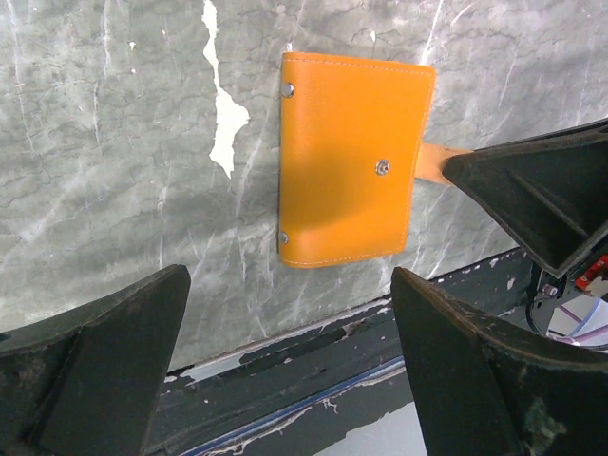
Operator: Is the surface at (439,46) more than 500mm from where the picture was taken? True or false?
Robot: False.
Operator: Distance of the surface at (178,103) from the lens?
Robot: 159mm.
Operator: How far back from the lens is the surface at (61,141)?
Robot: 144mm.
